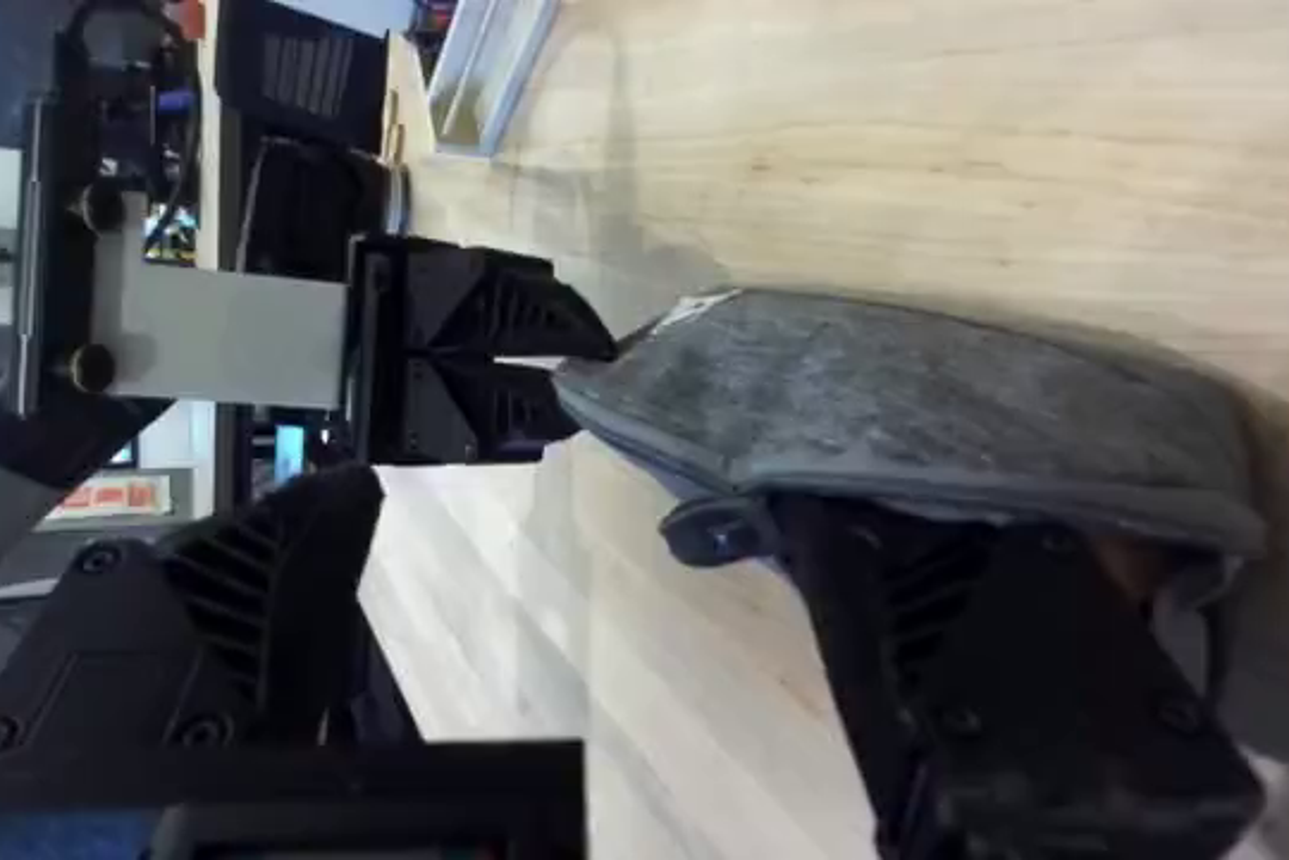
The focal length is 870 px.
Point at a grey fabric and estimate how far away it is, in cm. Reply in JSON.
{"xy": [951, 416], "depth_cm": 20.2}
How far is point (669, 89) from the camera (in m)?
0.404
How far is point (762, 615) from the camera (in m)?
0.346
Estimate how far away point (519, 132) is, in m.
0.565
